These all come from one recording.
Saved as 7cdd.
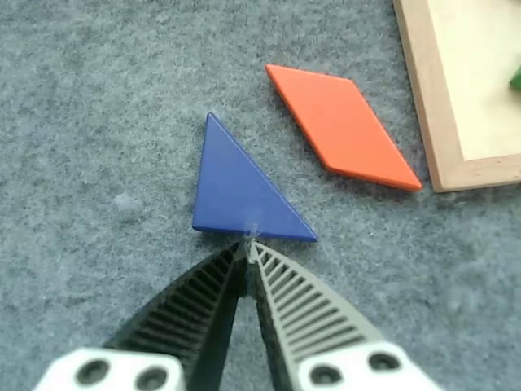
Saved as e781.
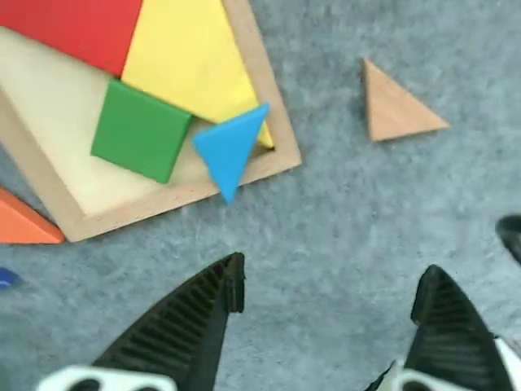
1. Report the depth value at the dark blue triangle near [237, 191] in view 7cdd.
13.4 centimeters
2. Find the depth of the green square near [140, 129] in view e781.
15.6 centimeters
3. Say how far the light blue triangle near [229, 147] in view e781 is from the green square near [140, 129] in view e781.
3.9 centimeters
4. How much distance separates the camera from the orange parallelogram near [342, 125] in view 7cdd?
13.4 centimeters
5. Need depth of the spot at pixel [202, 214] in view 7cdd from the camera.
13.3 centimeters
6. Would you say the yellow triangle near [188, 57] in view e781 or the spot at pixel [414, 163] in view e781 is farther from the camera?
the spot at pixel [414, 163] in view e781
